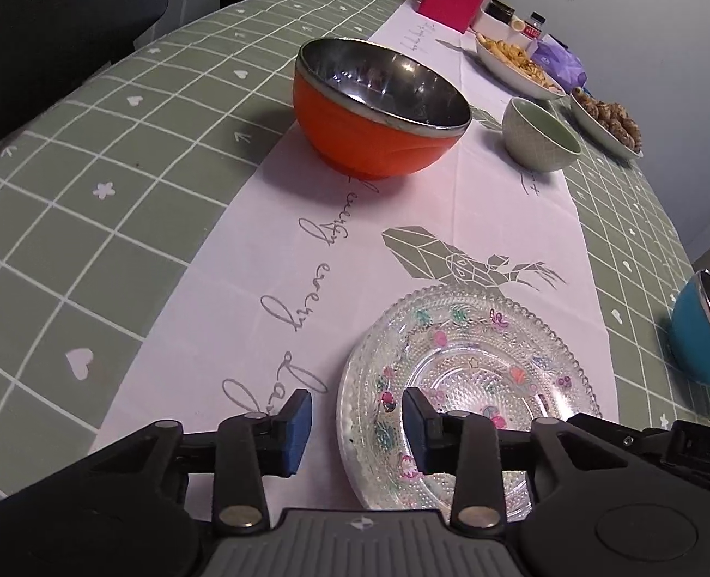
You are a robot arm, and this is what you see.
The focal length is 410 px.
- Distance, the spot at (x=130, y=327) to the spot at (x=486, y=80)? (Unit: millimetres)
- They're about 605 millimetres apart.
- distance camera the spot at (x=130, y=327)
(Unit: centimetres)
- Roughly 16.3 centimetres.
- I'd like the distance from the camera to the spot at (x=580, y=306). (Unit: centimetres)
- Estimated at 29.1 centimetres.
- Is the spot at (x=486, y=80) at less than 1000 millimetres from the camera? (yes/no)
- yes
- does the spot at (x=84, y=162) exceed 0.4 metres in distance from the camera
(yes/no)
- no
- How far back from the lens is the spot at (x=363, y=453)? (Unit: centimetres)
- Maybe 14.8 centimetres.
